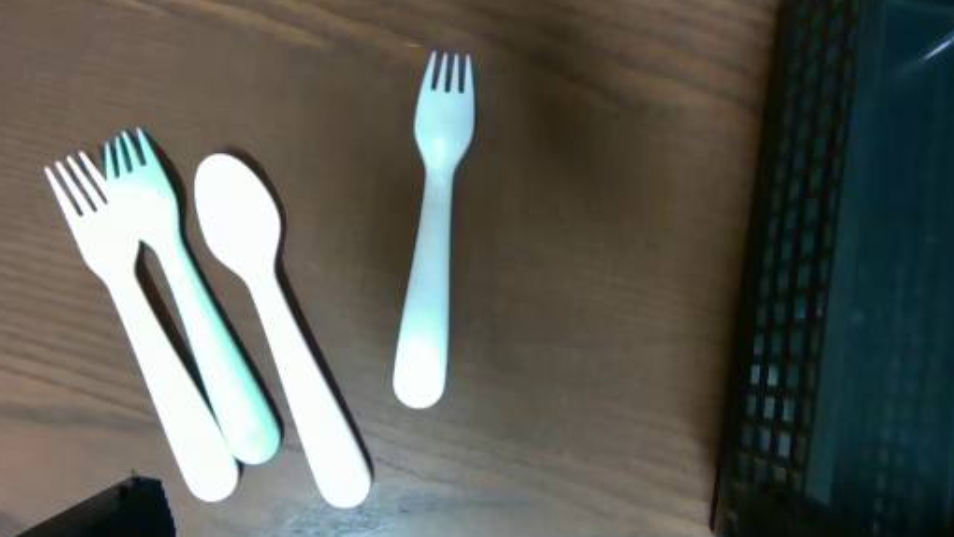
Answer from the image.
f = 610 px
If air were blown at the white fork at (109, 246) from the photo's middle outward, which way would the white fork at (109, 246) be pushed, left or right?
Left.
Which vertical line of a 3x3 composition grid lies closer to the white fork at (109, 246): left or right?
Left.
